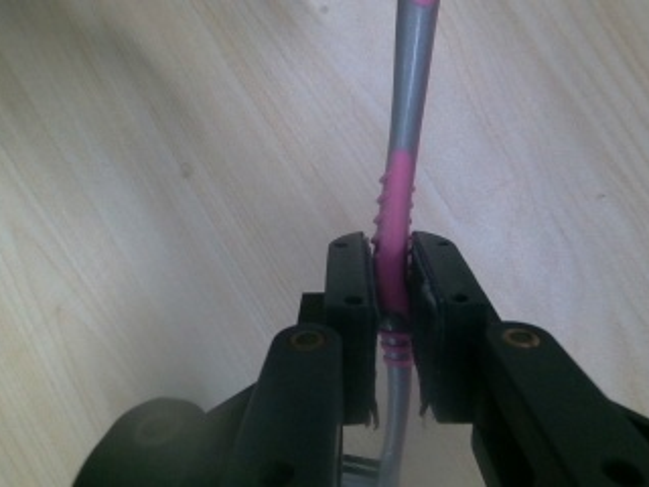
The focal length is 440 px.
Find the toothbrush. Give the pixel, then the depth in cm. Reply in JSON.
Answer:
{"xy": [406, 122], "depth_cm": 8.3}

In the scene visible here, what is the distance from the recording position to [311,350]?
69 millimetres

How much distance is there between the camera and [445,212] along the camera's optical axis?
0.552ft

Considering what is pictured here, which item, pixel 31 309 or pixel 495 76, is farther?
pixel 31 309

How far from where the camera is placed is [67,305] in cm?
19.5

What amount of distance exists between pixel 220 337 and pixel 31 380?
0.09 metres

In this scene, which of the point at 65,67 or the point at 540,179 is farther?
the point at 65,67

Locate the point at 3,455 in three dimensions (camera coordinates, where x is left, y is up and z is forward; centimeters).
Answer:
(14.3, -9.5, 20.4)

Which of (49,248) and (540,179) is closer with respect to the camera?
(540,179)

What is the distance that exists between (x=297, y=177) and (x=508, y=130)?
0.08 metres

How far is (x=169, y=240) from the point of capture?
0.19 metres

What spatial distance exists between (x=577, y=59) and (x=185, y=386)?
0.660 ft

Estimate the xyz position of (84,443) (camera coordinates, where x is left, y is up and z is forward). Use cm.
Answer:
(10.4, -8.7, 19.6)

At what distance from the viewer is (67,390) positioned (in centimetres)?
19.7

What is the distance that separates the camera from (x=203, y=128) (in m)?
0.18

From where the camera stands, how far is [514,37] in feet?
0.53

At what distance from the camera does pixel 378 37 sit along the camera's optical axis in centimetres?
17.1

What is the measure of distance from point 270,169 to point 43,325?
12.2cm
